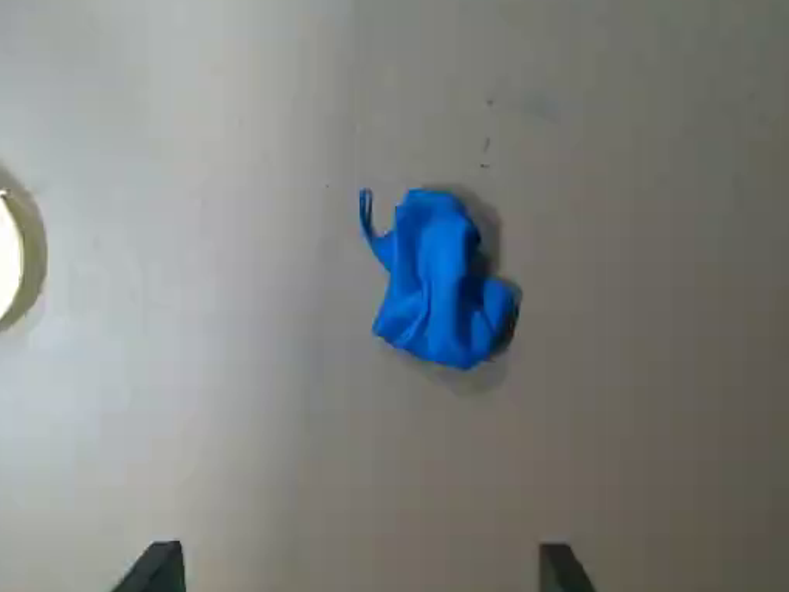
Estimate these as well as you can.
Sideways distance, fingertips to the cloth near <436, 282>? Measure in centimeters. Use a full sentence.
Centering the tool tip on the cloth near <436, 282> calls for a sideways translation of 3.9cm to the right.
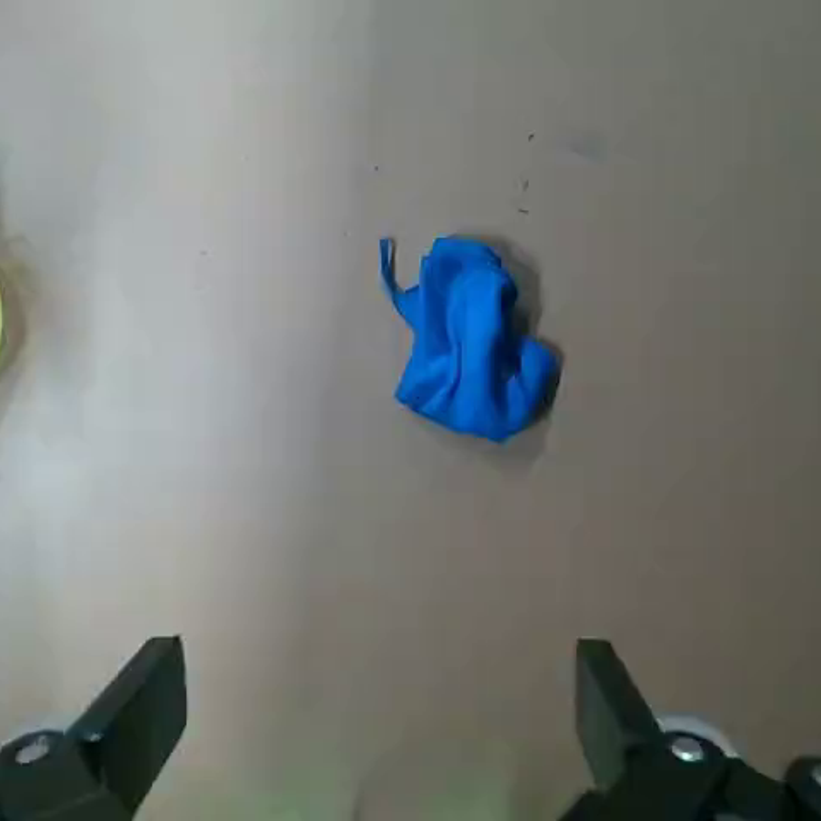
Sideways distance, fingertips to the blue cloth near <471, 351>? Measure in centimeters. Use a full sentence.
Centering the tool tip on the blue cloth near <471, 351> calls for a sideways translation of 4.5cm to the right.
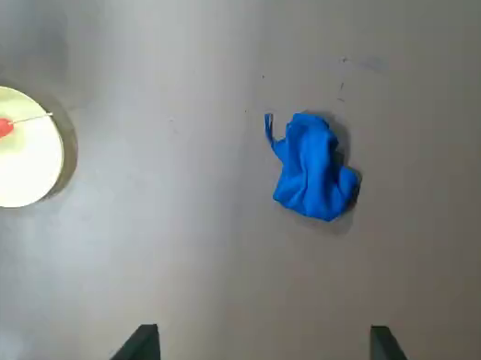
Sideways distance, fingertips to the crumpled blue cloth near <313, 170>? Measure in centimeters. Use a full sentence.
Centering the tool tip on the crumpled blue cloth near <313, 170> calls for a sideways translation of 4.6cm to the right.
